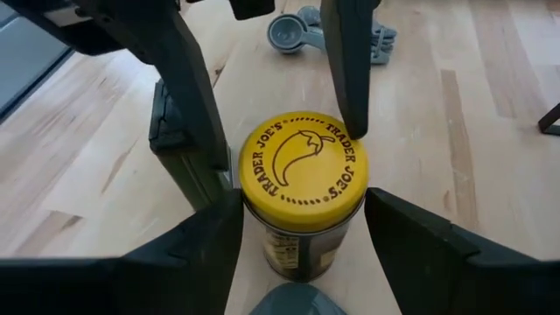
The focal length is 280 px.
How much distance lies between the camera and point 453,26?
1.052ft

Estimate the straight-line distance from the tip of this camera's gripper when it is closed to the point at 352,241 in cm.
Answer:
9.7

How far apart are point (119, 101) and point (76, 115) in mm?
40

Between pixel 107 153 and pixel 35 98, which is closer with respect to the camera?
pixel 107 153

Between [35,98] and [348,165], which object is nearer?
[348,165]

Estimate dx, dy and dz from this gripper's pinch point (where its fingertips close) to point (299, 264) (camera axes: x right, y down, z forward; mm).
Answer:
(-1, 31, 22)

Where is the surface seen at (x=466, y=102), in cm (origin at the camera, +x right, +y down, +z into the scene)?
(16.9, -5.0, 25.5)

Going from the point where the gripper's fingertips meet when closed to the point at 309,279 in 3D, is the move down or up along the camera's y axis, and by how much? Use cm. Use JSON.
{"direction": "down", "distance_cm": 5.4}

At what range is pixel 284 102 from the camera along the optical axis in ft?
0.87

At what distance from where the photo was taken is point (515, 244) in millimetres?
184

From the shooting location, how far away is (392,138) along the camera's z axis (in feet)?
0.78

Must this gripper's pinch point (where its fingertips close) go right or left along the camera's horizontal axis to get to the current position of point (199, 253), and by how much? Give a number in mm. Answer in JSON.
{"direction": "left", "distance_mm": 28}

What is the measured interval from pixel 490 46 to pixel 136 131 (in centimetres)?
36.6

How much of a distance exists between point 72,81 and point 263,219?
30.4 centimetres

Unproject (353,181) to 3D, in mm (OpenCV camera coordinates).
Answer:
(24, 8, 93)

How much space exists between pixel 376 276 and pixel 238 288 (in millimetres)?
86

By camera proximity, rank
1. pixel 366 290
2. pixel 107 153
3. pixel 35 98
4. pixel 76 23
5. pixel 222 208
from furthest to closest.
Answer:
pixel 35 98 > pixel 107 153 > pixel 366 290 > pixel 76 23 > pixel 222 208

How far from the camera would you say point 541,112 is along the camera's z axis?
24.6 centimetres

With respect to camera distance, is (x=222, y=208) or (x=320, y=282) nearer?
(x=222, y=208)

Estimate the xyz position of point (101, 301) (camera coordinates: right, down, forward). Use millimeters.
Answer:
(-22, 18, 35)

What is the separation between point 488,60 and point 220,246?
1.092ft

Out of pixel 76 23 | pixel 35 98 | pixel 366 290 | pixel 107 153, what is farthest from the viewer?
pixel 35 98

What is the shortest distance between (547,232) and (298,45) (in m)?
0.25

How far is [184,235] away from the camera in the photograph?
6.8 cm

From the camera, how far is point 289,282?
176 millimetres

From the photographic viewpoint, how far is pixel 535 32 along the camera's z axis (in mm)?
308

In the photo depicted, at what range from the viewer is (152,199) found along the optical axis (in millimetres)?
214
